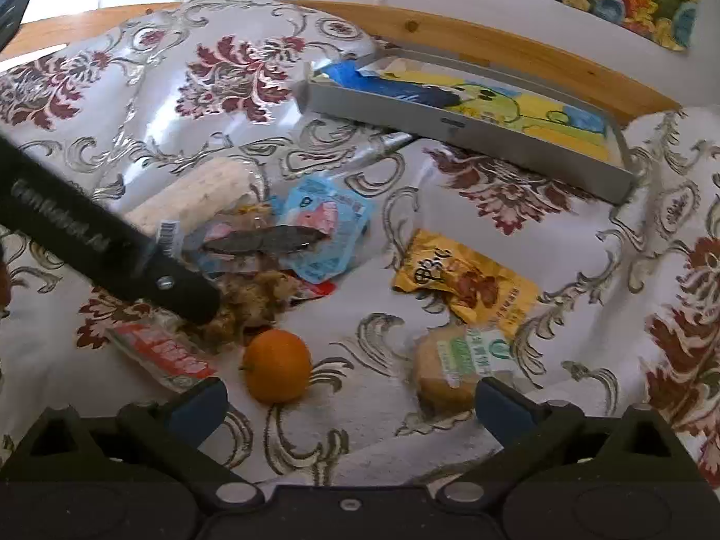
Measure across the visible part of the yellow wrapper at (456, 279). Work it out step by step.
Real span ≈ 9.8 cm
Opposite edges: (406, 255), (527, 314)
Span in the image = √((527 - 406)² + (314 - 255)²) = 135 px
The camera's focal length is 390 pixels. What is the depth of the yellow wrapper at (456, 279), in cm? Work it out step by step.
Depth = focal length · real span / span in the image = 390 · 9.8 / 135 = 28.3 cm
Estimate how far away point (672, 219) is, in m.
0.266
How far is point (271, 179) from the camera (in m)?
0.335
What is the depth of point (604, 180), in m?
0.295
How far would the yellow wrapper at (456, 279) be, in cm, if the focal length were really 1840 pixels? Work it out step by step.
Depth = focal length · real span / span in the image = 1840 · 9.8 / 135 = 133.6 cm
